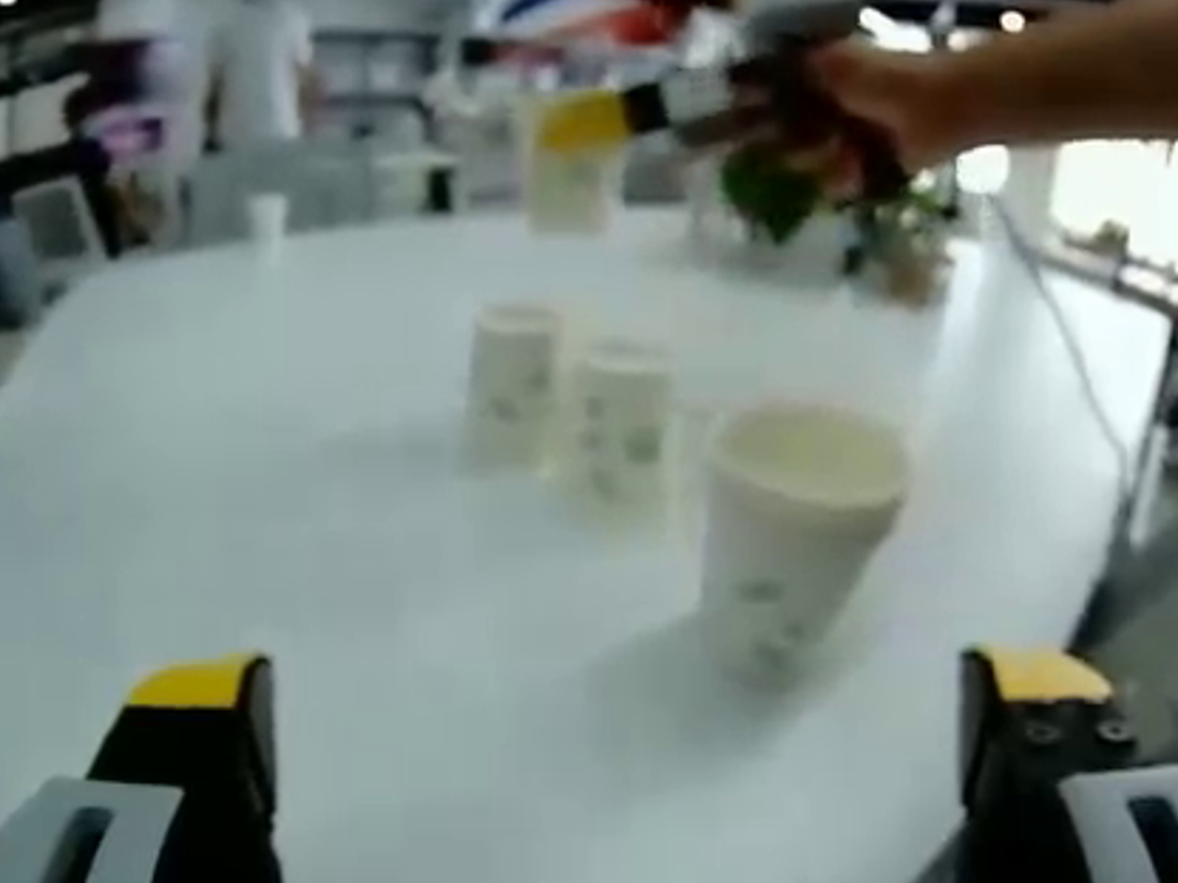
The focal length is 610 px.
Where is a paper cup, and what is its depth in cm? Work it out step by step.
Position in the image: (625, 379)
Endpoints: (574, 428), (667, 434)
Size in the image = √((667 − 574)² + (434 − 428)²) = 93 px
Physical size ≈ 4.8 cm
Distance from the camera = focal length × physical size ÷ size in the image = 610 × 4.8 ÷ 93 = 31.5 cm
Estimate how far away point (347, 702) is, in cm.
19.8
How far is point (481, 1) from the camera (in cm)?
461.1
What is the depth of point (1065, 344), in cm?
75.7
